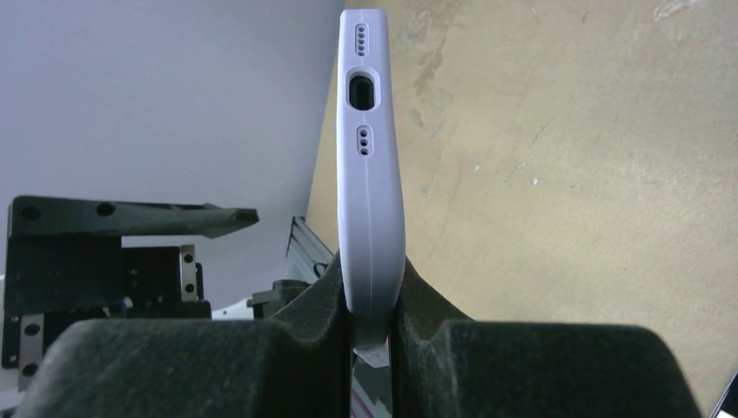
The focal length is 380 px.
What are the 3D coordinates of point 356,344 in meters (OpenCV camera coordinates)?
(-0.005, 0.034, 0.099)

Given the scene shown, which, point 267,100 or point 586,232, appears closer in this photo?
point 586,232

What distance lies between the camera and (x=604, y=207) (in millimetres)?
283

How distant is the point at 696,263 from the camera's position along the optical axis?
234mm

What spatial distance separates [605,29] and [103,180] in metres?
0.710

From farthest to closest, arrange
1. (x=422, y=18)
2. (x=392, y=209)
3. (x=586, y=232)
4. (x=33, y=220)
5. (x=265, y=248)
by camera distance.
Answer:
(x=265, y=248) > (x=422, y=18) > (x=586, y=232) > (x=33, y=220) > (x=392, y=209)

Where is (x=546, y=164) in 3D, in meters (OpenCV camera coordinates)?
(0.147, -0.044, 0.324)

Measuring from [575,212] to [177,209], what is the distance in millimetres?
287

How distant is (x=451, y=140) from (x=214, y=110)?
1.464 ft

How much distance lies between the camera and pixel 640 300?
10.24 inches

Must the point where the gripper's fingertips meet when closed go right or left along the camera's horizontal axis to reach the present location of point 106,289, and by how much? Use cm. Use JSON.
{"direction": "left", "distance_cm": 15.3}

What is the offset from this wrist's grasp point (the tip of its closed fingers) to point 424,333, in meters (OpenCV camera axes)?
(0.010, 0.006, -0.082)

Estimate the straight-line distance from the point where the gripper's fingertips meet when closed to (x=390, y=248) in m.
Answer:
0.082

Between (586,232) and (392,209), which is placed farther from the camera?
(586,232)

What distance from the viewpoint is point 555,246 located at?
12.43 inches

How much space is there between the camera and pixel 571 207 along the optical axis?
0.305m

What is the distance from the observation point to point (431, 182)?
0.452m

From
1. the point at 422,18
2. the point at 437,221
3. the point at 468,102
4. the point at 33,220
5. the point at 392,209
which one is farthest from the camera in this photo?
the point at 422,18

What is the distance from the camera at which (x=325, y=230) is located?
70.2cm

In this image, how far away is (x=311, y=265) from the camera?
2.394 feet

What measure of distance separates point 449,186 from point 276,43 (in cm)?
44.8

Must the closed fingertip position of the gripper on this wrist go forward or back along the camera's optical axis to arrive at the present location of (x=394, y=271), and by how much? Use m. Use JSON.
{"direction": "back", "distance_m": 0.079}

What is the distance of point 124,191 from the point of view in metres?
0.635

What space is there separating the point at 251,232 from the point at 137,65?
13.82 inches

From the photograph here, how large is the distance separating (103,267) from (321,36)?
607mm

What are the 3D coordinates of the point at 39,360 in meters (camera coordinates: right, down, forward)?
(-0.176, 0.076, 0.195)
